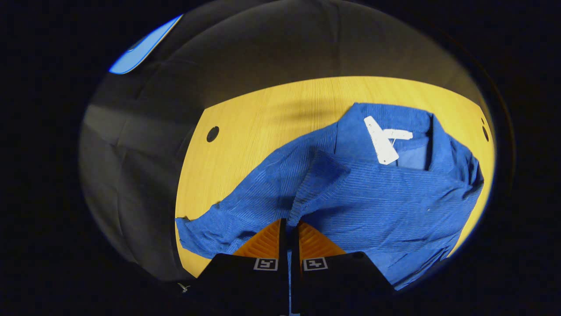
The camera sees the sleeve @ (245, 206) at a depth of 22.7 cm.
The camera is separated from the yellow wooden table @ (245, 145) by 29.3 cm.
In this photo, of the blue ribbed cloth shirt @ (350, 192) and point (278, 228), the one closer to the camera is point (278, 228).
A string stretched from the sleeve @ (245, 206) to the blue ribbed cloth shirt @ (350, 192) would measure 17.0 cm.
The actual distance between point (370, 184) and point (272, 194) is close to 14.5 cm.
